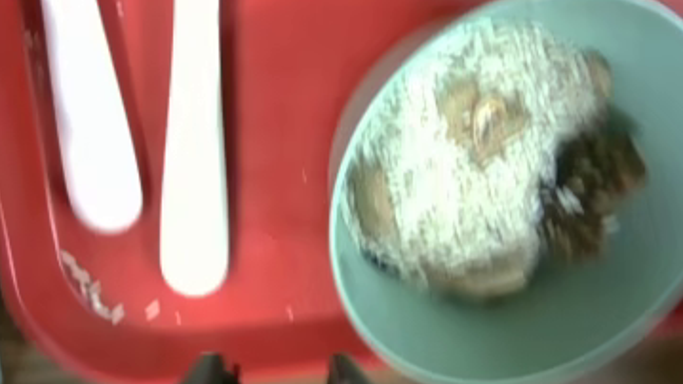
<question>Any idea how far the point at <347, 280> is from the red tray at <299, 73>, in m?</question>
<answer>0.07 m or so.</answer>
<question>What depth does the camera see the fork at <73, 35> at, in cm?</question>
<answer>The fork at <73, 35> sits about 16 cm away.</answer>
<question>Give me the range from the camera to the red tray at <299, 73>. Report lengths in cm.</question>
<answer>It's about 19 cm away.</answer>
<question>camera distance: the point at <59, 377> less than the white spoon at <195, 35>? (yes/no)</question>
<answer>No.</answer>
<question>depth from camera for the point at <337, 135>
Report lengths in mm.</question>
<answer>It's 196 mm away.</answer>
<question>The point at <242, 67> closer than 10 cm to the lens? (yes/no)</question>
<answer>No.</answer>
